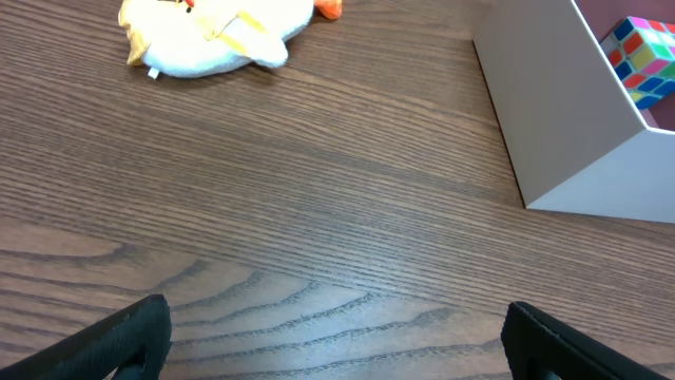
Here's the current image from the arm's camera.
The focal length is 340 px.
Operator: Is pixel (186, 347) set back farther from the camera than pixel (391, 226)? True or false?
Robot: False.
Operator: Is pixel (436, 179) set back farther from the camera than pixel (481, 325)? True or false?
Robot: True.
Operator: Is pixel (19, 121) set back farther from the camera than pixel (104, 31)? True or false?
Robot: False.
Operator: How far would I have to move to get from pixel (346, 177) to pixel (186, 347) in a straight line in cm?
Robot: Approximately 12.9 cm.
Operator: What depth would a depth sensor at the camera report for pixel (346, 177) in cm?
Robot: Approximately 22.4 cm.
